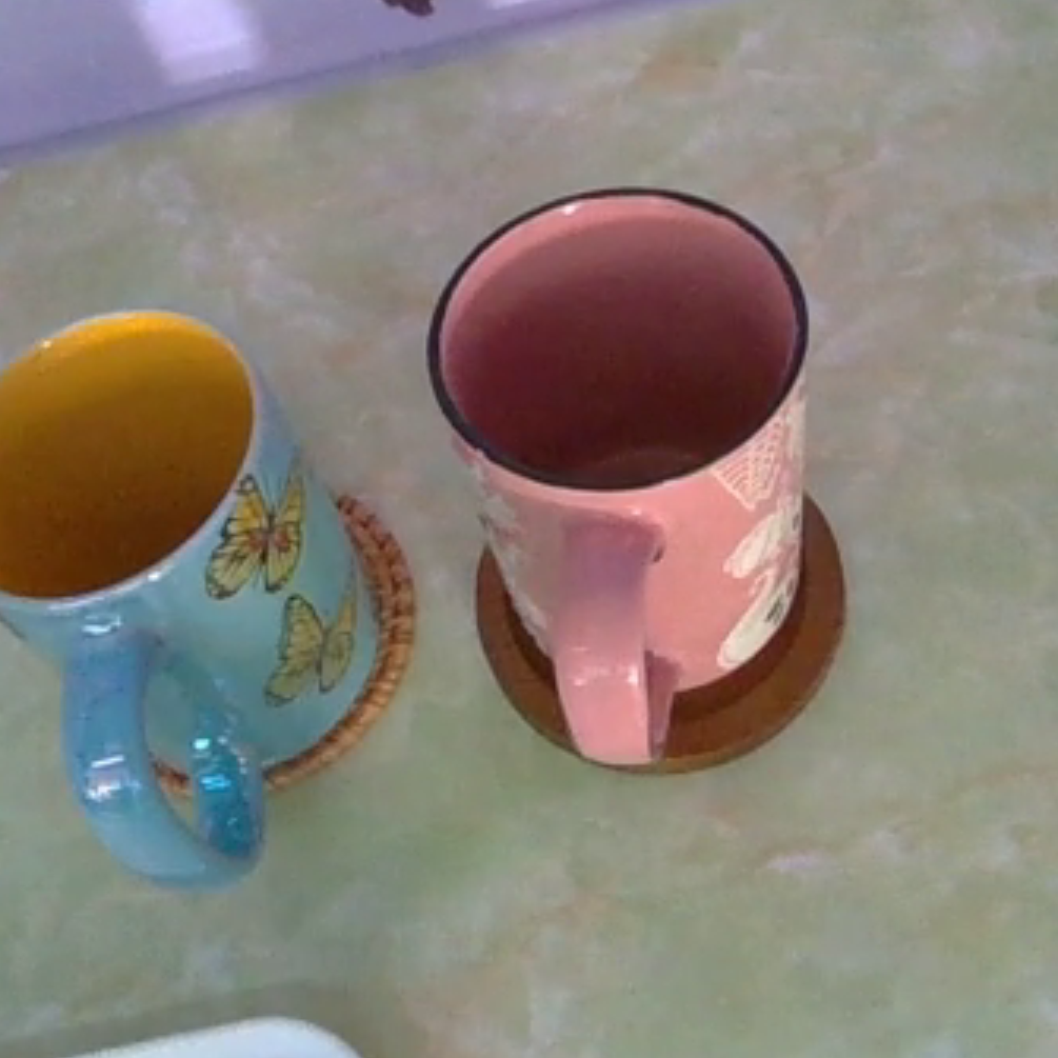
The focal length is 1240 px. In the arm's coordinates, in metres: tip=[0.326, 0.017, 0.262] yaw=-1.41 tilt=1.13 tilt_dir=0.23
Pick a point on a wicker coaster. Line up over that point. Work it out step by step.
Wicker coaster: pixel (393, 607)
Going straight down, the gripper lands: below the picture
Gap right in the picture ≈ -0.084 m
Gap up in the picture ≈ 0.155 m
Picture right, in the arm's axes = (cos(yaw), sin(yaw)) = (cos(-1.41), sin(-1.41)) = (0.160, -0.987)
Picture up, in the arm's axes = (-sin(yaw), cos(yaw)) = (0.987, 0.160)
Move = gap right * picture right + gap up * picture up = -0.084 * (0.160, -0.987) + 0.155 * (0.987, 0.160) = (0.140, 0.108) m
Target = tip + move = (0.326, 0.017) + (0.140, 0.108) = (0.466, 0.125) m
Distance to move = sqrt(0.140^2 + 0.108^2) = 0.177 m
Lined up to begin with (within 0.02 m)? 0.177 >= 0.02, so no
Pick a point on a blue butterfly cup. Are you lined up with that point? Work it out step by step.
Blue butterfly cup: pixel (121, 525)
Going straight down, the gripper lands: below the picture
Gap right in the picture ≈ -0.147 m
Gap up in the picture ≈ 0.156 m
Picture right, in the arm's axes = (cos(yaw), sin(yaw)) = (cos(-1.41), sin(-1.41)) = (0.160, -0.987)
Picture up, in the arm's axes = (-sin(yaw), cos(yaw)) = (0.987, 0.160)
Move = gap right * picture right + gap up * picture up = -0.147 * (0.160, -0.987) + 0.156 * (0.987, 0.160) = (0.130, 0.170) m
Target = tip + move = (0.326, 0.017) + (0.130, 0.170) = (0.456, 0.187) m
Distance to move = sqrt(0.130^2 + 0.170^2) = 0.214 m
Lined up (within 0.02 m)? 0.214 >= 0.02, so no
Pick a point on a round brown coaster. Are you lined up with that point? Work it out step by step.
Round brown coaster: pixel (784, 649)
Going straight down, the gripper lands: below the picture
Gap right in the picture ≈ 0.032 m
Gap up in the picture ≈ 0.128 m
Picture right, in the arm's axes = (cos(yaw), sin(yaw)) = (cos(-1.41), sin(-1.41)) = (0.160, -0.987)
Picture up, in the arm's axes = (-sin(yaw), cos(yaw)) = (0.987, 0.160)
Move = gap right * picture right + gap up * picture up = 0.032 * (0.160, -0.987) + 0.128 * (0.987, 0.160) = (0.131, -0.011) m
Target = tip + move = (0.326, 0.017) + (0.131, -0.011) = (0.457, 0.006) m
Distance to move = sqrt(0.131^2 + (-0.011)^2) = 0.131 m
Lined up (within 0.02 m)? 0.131 >= 0.02, so no
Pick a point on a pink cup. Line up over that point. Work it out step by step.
Pink cup: pixel (623, 415)
Going straight down, the gripper lands: below the picture
Gap right in the picture ≈ -0.005 m
Gap up in the picture ≈ 0.189 m
Picture right, in the arm's axes = (cos(yaw), sin(yaw)) = (cos(-1.41), sin(-1.41)) = (0.160, -0.987)
Picture up, in the arm's axes = (-sin(yaw), cos(yaw)) = (0.987, 0.160)
Move = gap right * picture right + gap up * picture up = -0.005 * (0.160, -0.987) + 0.189 * (0.987, 0.160) = (0.186, 0.035) m
Target = tip + move = (0.326, 0.017) + (0.186, 0.035) = (0.512, 0.052) m
Distance to move = sqrt(0.186^2 + 0.035^2) = 0.189 m
Lined up to begin with (within 0.02 m)? 0.189 >= 0.02, so no
